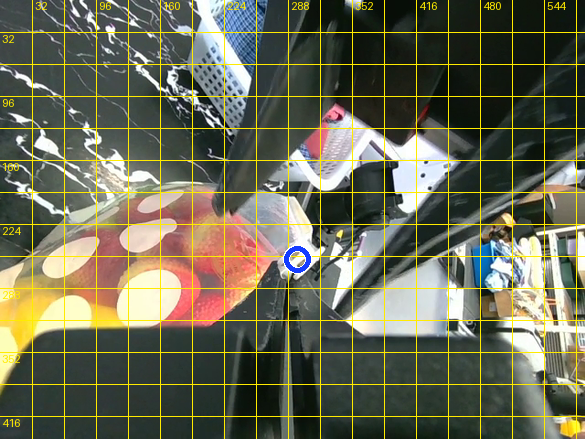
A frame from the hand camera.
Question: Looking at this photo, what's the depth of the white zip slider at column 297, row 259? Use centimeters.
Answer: 13.5

